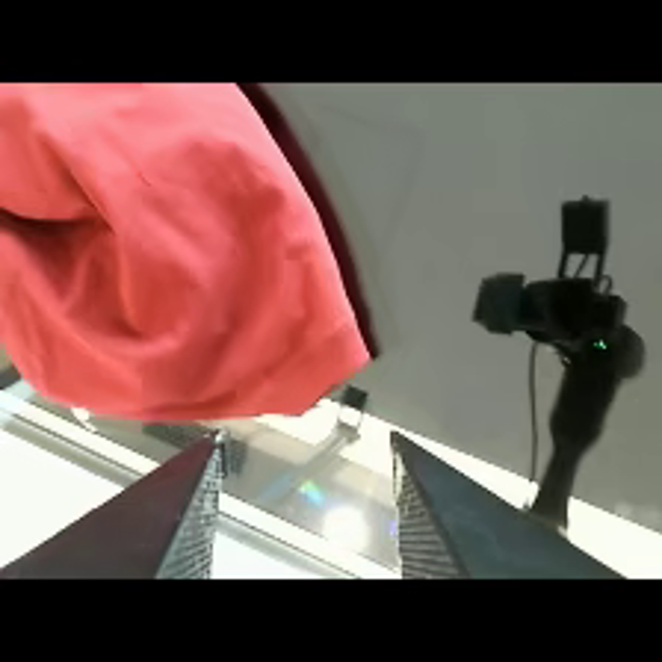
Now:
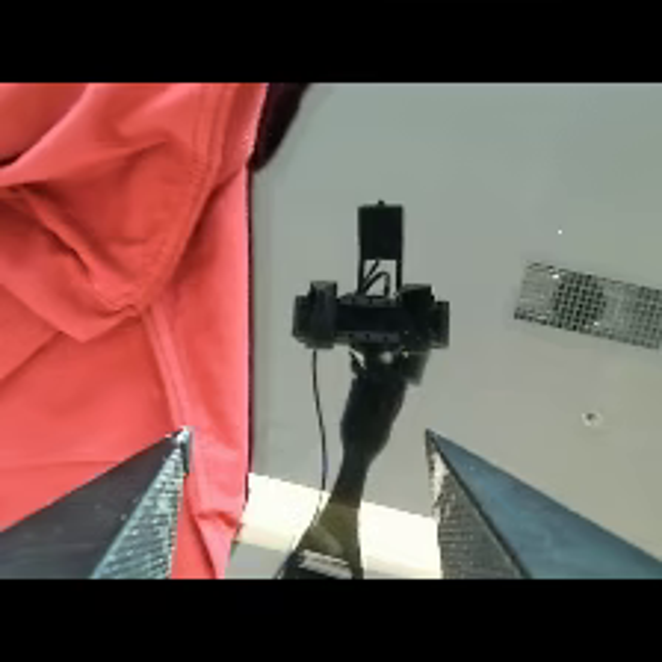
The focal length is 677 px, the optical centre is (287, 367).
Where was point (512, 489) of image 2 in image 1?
on the gripper
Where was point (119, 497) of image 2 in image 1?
on the gripper
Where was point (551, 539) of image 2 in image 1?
on the gripper
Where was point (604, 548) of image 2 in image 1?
on the gripper
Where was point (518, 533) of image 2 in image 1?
on the gripper
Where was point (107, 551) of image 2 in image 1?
on the gripper
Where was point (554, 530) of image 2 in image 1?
on the gripper
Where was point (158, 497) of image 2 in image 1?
on the gripper
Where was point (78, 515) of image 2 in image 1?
on the gripper
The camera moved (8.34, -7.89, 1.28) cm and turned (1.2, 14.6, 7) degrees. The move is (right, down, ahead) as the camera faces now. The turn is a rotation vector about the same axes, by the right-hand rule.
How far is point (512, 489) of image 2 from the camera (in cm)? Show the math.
Match in image 1: it moves with the camera, so can't triangulate
Estimated depth ≈ 13.3 cm
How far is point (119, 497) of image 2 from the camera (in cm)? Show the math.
Match in image 1: it moves with the camera, so can't triangulate
Estimated depth ≈ 12.8 cm
